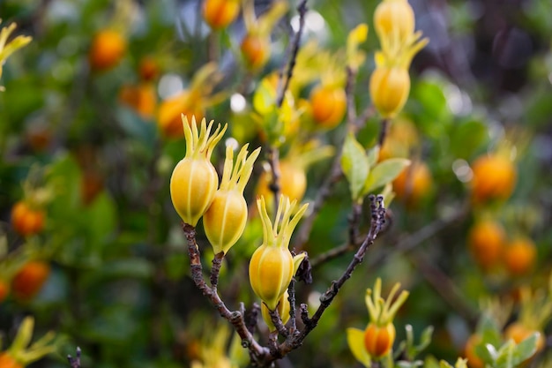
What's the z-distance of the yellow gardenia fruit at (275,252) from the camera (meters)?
0.363
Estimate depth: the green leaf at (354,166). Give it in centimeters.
44.4
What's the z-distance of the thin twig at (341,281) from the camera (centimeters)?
35.7
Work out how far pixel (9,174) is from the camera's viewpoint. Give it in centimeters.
55.7
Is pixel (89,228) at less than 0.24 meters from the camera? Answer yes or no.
no
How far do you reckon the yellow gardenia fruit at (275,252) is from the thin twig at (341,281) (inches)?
1.0
